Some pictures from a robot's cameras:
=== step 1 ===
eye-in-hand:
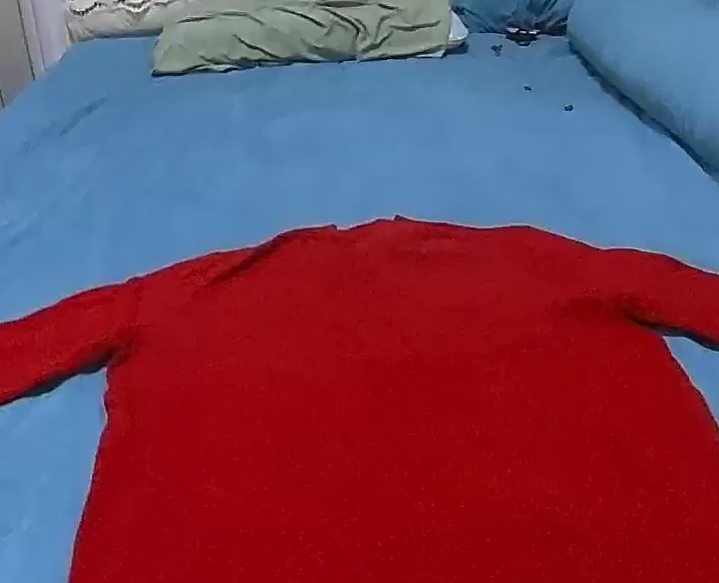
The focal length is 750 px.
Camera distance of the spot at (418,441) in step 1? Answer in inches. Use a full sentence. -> Seen from the camera, the spot at (418,441) in step 1 lies at a depth of 19.8 inches.
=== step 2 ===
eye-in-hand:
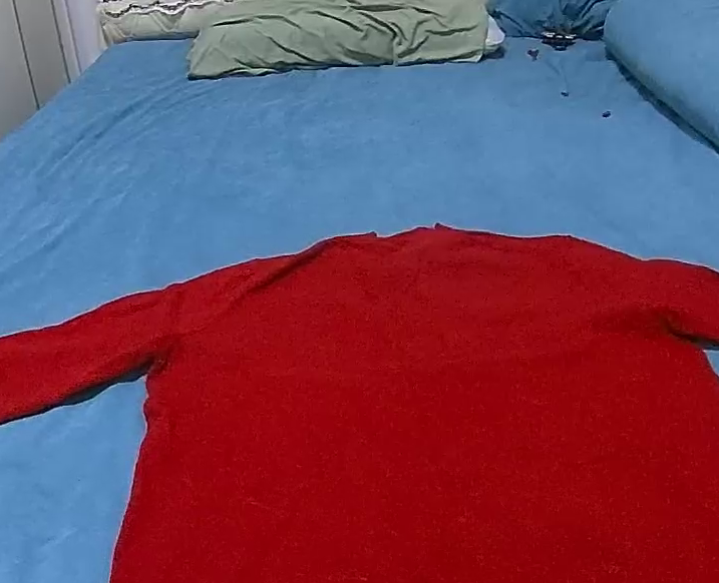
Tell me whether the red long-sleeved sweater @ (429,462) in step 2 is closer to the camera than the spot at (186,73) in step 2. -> Yes.
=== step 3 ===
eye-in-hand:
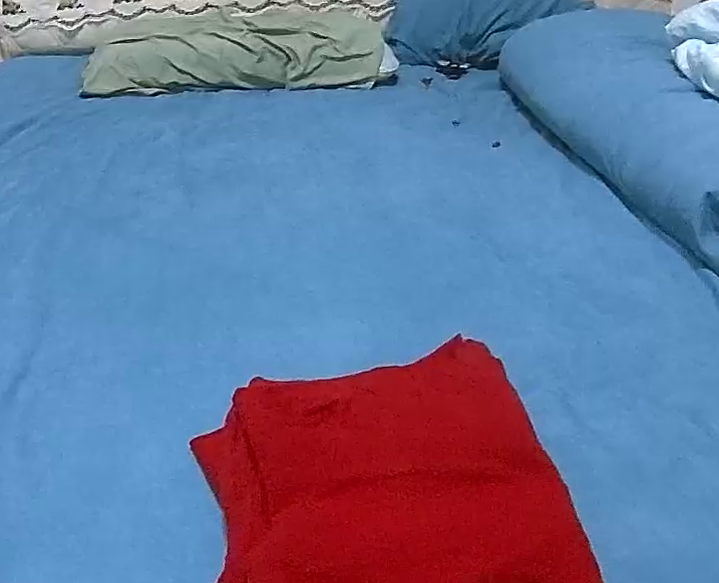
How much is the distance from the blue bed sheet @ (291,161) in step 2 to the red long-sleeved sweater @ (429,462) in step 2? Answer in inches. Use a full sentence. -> The direct distance between the blue bed sheet @ (291,161) in step 2 and the red long-sleeved sweater @ (429,462) in step 2 works out to 23.9 inches.
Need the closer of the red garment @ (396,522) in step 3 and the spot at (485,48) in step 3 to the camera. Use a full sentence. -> In the depth comparison of the red garment @ (396,522) in step 3 and the spot at (485,48) in step 3, the closer one is the red garment @ (396,522) in step 3.
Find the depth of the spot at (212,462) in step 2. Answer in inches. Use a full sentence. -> The camera sees the spot at (212,462) in step 2 at a depth of 19.8 inches.
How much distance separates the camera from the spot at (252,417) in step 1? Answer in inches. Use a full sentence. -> The spot at (252,417) in step 1 lies at roughly 20.9 inches from the camera.
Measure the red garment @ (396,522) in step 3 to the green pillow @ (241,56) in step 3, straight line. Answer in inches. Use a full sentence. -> The straight-line distance between the red garment @ (396,522) in step 3 and the green pillow @ (241,56) in step 3 is 48.2 inches.
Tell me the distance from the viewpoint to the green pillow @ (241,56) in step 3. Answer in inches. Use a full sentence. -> As far as I can tell, the green pillow @ (241,56) in step 3 is 57.3 inches from the camera.
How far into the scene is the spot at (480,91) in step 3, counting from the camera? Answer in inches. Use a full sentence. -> The depth of the spot at (480,91) in step 3 is 58.0 inches.
